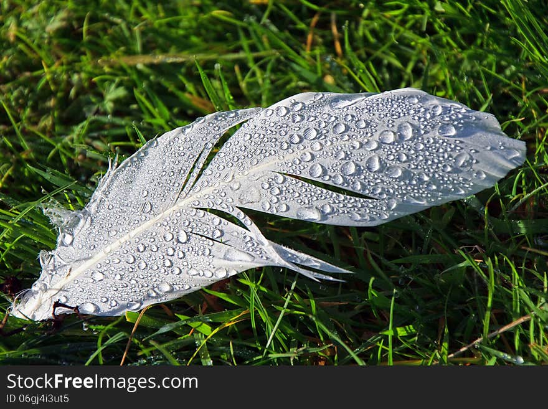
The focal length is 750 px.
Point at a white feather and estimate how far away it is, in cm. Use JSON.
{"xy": [269, 178], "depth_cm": 14.9}
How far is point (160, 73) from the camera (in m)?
0.198
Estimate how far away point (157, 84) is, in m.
0.197
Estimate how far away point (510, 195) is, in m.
0.166
